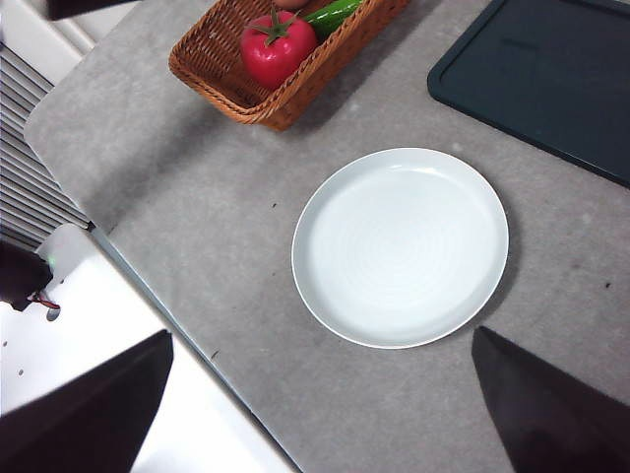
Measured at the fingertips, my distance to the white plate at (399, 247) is 10.9 inches.
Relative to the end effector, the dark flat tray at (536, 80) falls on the right.
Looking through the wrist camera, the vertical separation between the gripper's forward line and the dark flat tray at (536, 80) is 2.2 inches up.
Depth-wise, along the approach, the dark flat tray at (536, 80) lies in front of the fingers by 12.9 inches.
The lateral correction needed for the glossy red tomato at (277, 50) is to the left.
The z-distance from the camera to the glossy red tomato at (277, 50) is 18.1 inches.
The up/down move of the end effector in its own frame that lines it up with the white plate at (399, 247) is 3.1 inches down.
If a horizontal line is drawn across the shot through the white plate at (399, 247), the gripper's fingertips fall below it.
